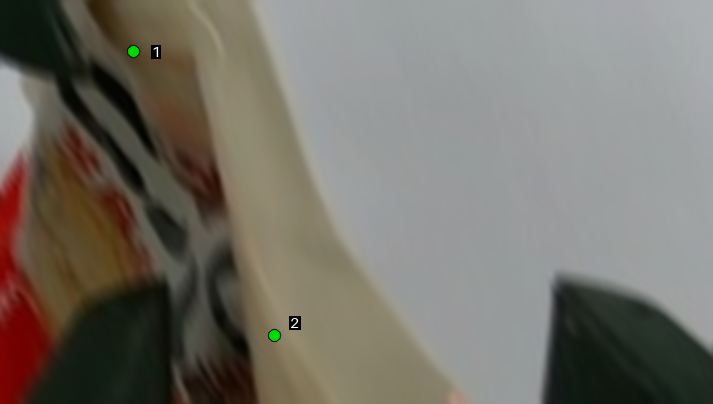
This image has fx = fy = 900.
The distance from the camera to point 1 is 8.2cm.
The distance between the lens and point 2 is 8.2cm.
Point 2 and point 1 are 2.9cm apart.
